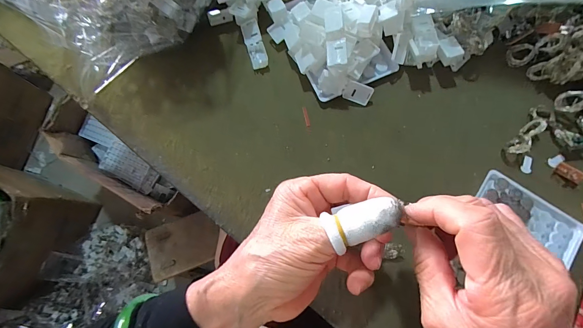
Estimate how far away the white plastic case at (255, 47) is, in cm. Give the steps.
Endpoints: (248, 21), (262, 68)
True size ≈ 5.5 cm
Size in pixels = √((262 - 248)² + (68 - 21)²) = 49 px
Focal length ≈ 290 px
Depth = focal length × true size / size in pixels = 290 × 5.5 / 49 = 32.6 cm
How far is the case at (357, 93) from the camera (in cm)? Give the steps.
Endpoints: (344, 87), (370, 97)
True size ≈ 2.9 cm
Size in pixels = √((370 - 344)² + (97 - 87)²) = 28 px
Depth = focal length × true size / size in pixels = 290 × 2.9 / 28 = 30.0 cm
